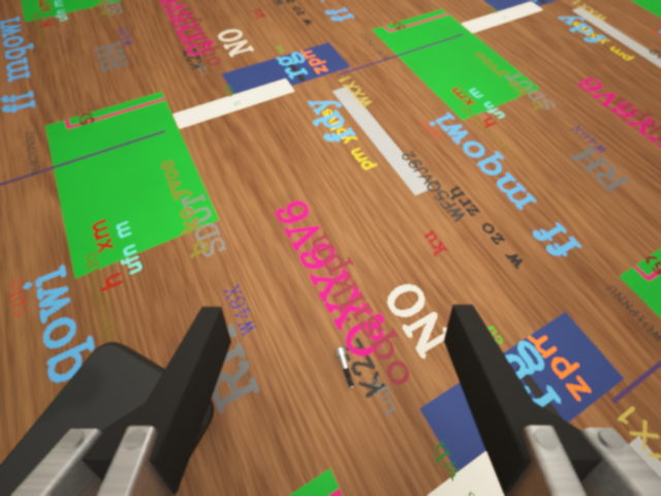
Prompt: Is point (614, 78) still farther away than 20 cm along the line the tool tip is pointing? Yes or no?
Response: yes

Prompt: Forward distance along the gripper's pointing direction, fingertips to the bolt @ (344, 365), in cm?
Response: about 1.9 cm

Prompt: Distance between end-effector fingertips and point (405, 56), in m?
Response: about 0.279 m

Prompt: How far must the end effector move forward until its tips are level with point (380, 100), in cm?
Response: about 20.4 cm

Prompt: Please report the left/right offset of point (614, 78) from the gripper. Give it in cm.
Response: right 25.8 cm

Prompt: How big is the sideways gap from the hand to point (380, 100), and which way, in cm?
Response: right 3.9 cm

